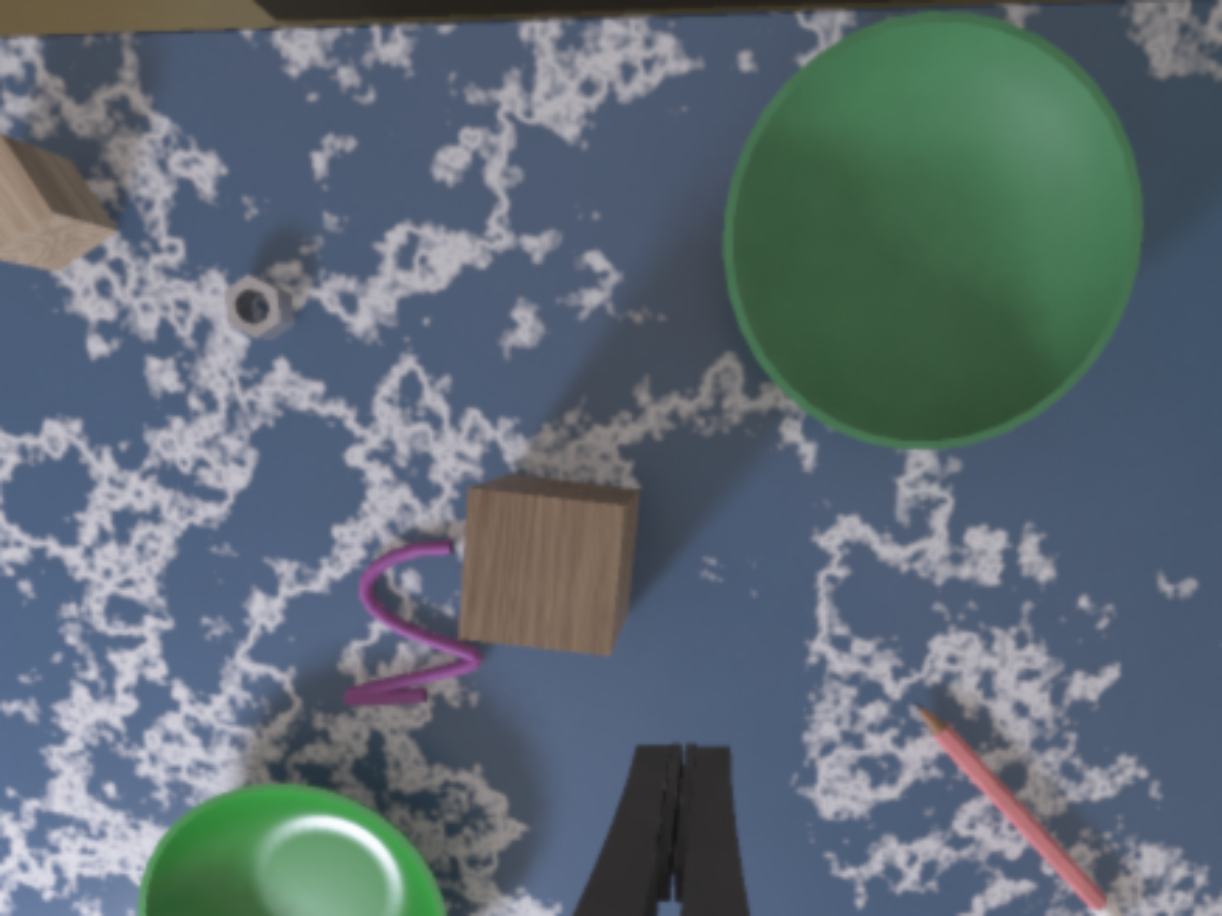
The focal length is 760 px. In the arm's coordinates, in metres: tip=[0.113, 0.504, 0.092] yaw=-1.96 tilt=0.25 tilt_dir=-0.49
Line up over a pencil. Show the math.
Pencil: pixel (1023, 819)
Going straight down, the gripper lands at: (700, 581)
Offset right in the picture ≈ 0.131 m
Offset up in the picture ≈ -0.095 m
Picture right, in the arm's axes = (cos(yaw), sin(yaw)) = (cos(-1.96), sin(-1.96)) = (-0.379, -0.925)
Picture up, in the arm's axes = (-sin(yaw), cos(yaw)) = (0.925, -0.379)
Move = offset right · picture right + offset up · picture up = 0.131 · (-0.379, -0.925) + (-0.095) · (0.925, -0.379) = (-0.138, -0.085) m
New position = tip + move = (0.113, 0.504) + (-0.138, -0.085) = (-0.025, 0.419) m
Distance to move = √((-0.138)² + (-0.085)²) = 0.162 m
Lined up before moving (within 0.02 m)? 0.162 ≥ 0.02, so no
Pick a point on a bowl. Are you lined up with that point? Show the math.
Bowl: pixel (934, 231)
Going straight down, the gripper lands at: (700, 581)
Offset right in the picture ≈ 0.083 m
Offset up in the picture ≈ 0.130 m
Picture right, in the arm's axes = (cos(yaw), sin(yaw)) = (cos(-1.96), sin(-1.96)) = (-0.379, -0.925)
Picture up, in the arm's axes = (-sin(yaw), cos(yaw)) = (0.925, -0.379)
Move = offset right · picture right + offset up · picture up = 0.083 · (-0.379, -0.925) + 0.130 · (0.925, -0.379) = (0.089, -0.126) m
New position = tip + move = (0.113, 0.504) + (0.089, -0.126) = (0.202, 0.378) m
Distance to move = √(0.089² + (-0.126)²) = 0.154 m
Lined up (within 0.02 m)? 0.154 ≥ 0.02, so no
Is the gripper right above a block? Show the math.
Block: pixel (549, 563)
Going straight down, the gripper lands at: (700, 581)
Offset right in the picture ≈ -0.049 m
Offset up in the picture ≈ 0.018 m
Picture right, in the arm's axes = (cos(yaw), sin(yaw)) = (cos(-1.96), sin(-1.96)) = (-0.379, -0.925)
Picture up, in the arm's axes = (-sin(yaw), cos(yaw)) = (0.925, -0.379)
Move = offset right · picture right + offset up · picture up = -0.049 · (-0.379, -0.925) + 0.018 · (0.925, -0.379) = (0.035, 0.039) m
New position = tip + move = (0.113, 0.504) + (0.035, 0.039) = (0.148, 0.543) m
Distance to move = √(0.035² + 0.039²) = 0.052 m
Lined up (within 0.02 m)? 0.052 ≥ 0.02, so no
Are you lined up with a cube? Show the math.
Cube: pixel (23, 203)
Going straight down, the gripper lands at: (700, 581)
Offset right in the picture ≈ -0.227 m
Offset up in the picture ≈ 0.134 m
Picture right, in the arm's axes = (cos(yaw), sin(yaw)) = (cos(-1.96), sin(-1.96)) = (-0.379, -0.925)
Picture up, in the arm's axes = (-sin(yaw), cos(yaw)) = (0.925, -0.379)
Move = offset right · picture right + offset up · picture up = -0.227 · (-0.379, -0.925) + 0.134 · (0.925, -0.379) = (0.210, 0.159) m
New position = tip + move = (0.113, 0.504) + (0.210, 0.159) = (0.323, 0.663) m
Distance to move = √(0.210² + 0.159²) = 0.263 m
Lined up (within 0.02 m)? 0.263 ≥ 0.02, so no
